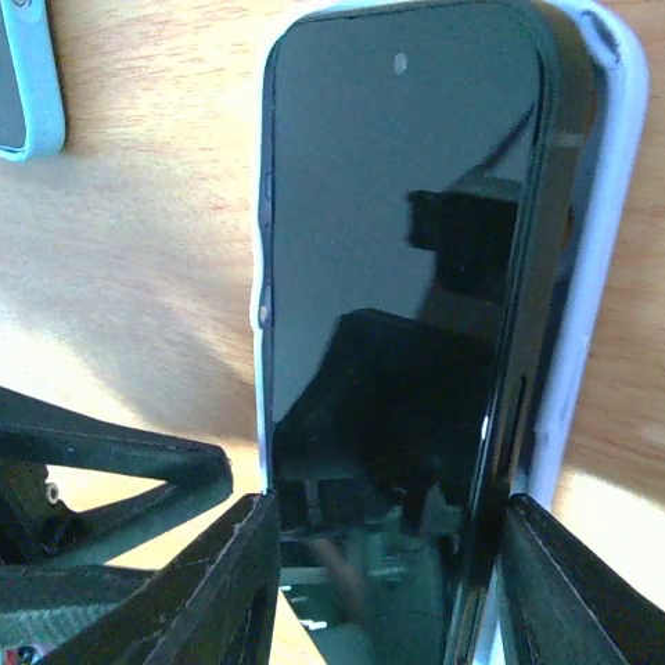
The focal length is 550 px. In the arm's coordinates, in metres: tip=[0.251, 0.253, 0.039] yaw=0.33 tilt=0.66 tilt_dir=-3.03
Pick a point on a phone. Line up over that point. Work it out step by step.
Phone: pixel (401, 277)
Where the gripper would land: (416, 495)
Offset right in the image ≈ -0.006 m
Offset up in the image ≈ 0.040 m
Image right, in the arm's axes = (cos(yaw), sin(yaw)) = (cos(0.33), sin(0.33)) = (0.946, 0.324)
Image up, in the arm's axes = (-sin(yaw), cos(yaw)) = (-0.324, 0.946)
Move = offset right * image right + offset up * image up = -0.006 * (0.946, 0.324) + 0.040 * (-0.324, 0.946) = (-0.019, 0.036) m
New position = tip + move = (0.251, 0.253) + (-0.019, 0.036) = (0.232, 0.289) m
Distance to move = sqrt((-0.019)^2 + 0.036^2) = 0.041 m
Lined up to begin with (within 0.02 m)? 0.041 >= 0.02, so no
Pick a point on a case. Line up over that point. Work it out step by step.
Case: pixel (608, 208)
Where the gripper would land: (416, 495)
Offset right in the image ≈ 0.023 m
Offset up in the image ≈ 0.052 m
Image right, in the arm's axes = (cos(yaw), sin(yaw)) = (cos(0.33), sin(0.33)) = (0.946, 0.324)
Image up, in the arm's axes = (-sin(yaw), cos(yaw)) = (-0.324, 0.946)
Move = offset right * image right + offset up * image up = 0.023 * (0.946, 0.324) + 0.052 * (-0.324, 0.946) = (0.005, 0.057) m
New position = tip + move = (0.251, 0.253) + (0.005, 0.057) = (0.256, 0.310) m
Distance to move = sqrt(0.005^2 + 0.057^2) = 0.057 m
Lined up to begin with (within 0.02 m)? 0.057 >= 0.02, so no
